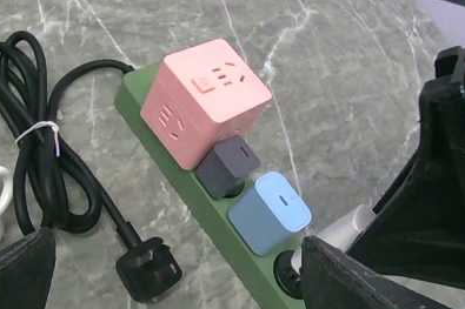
Between the pink cube located at column 205, row 99 and the black plug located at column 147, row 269, which one has the shorter length in reality?
=> black plug
If the robot picked up the black plug and carried it over to the pink cube located at column 205, row 99, would it move up or down in the image?
=> up
